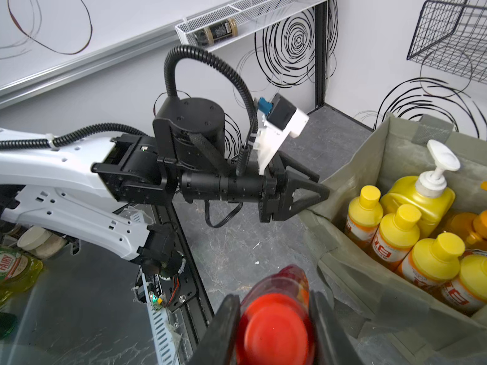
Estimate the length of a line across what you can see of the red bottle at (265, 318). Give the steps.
Actual size ~ 2.3 cm
Edges: (241, 318), (309, 318)
Size in pixels = 309 - 241 = 68 px
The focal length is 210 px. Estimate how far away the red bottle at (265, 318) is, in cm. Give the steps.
Distance = focal length * actual size / size in pixels = 210 * 2.3 / 68 = 7.1 cm
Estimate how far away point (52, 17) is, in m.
0.413
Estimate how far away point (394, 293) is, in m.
0.240
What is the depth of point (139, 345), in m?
0.454
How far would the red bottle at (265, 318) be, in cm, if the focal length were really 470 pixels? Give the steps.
Distance = focal length * actual size / size in pixels = 470 * 2.3 / 68 = 15.9 cm
